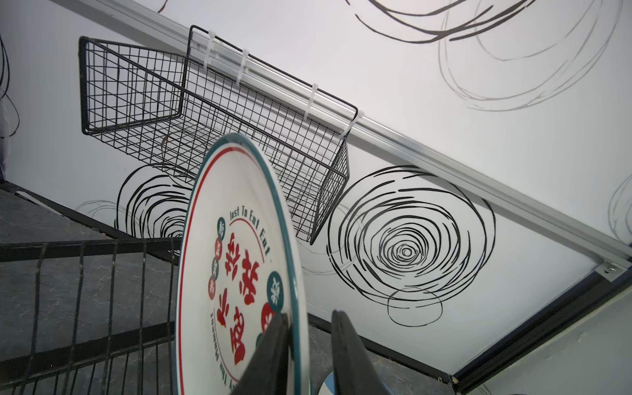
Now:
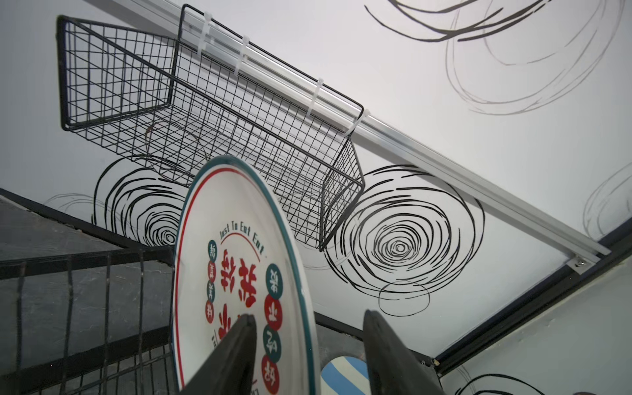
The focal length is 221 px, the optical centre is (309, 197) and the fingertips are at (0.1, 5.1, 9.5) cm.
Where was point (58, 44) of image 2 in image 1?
[80, 61]
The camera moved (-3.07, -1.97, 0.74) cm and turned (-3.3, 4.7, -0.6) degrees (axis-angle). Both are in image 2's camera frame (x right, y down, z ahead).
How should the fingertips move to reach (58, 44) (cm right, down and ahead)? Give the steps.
Same point in image 1: (80, 61)
Lens distortion: small
Corrected for the turn = (80, 61) rotated by (3.3, -4.7, 0.6) degrees = (29, 25)
Shift in x = 29 - 58 = -29 px
Pixels from centre = 29 - 309 = -280 px
Depth = (focal length * move right - pixels from centre * move ahead) / shift = (221 * (-3.07) - (-280) * 0.74) / (-29) = (-678.47 - (-207.2)) / (-29) = -471.27 / (-29) = 16.3 cm
Right of the camera ≈ -18.5 cm
Down from the camera ≈ -10.5 cm
From the fingertips = (right, down, depth) - fingertips = (-18.5, -10.5, 16.3) - (0.1, 5.1, 9.5) = (-18.6, -15.6, 6.8) cm
Between the fingers? no
